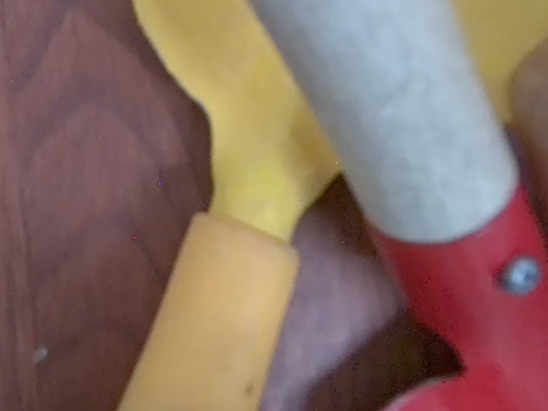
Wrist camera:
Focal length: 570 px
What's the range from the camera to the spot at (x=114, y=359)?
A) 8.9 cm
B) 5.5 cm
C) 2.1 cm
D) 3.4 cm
A
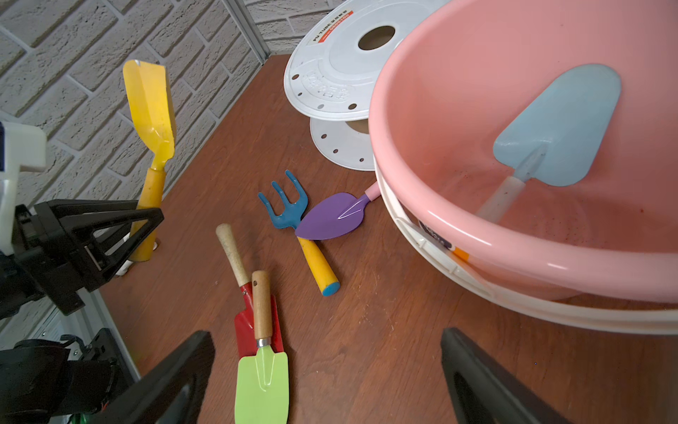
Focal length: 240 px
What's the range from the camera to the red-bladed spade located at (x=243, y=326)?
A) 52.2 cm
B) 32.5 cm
B
